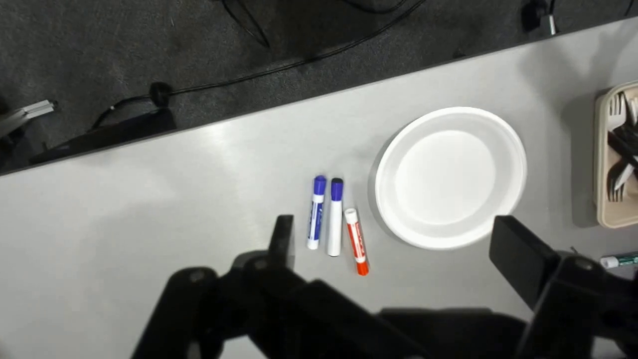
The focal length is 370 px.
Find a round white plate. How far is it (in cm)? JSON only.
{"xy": [451, 178], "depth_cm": 56.2}
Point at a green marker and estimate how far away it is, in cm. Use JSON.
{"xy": [621, 261], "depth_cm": 61.0}
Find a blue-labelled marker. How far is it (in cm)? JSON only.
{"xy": [316, 214], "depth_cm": 56.1}
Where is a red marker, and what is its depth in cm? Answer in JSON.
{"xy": [357, 242], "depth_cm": 57.6}
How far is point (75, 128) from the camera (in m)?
1.329
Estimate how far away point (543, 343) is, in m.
0.075
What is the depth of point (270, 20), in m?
1.206
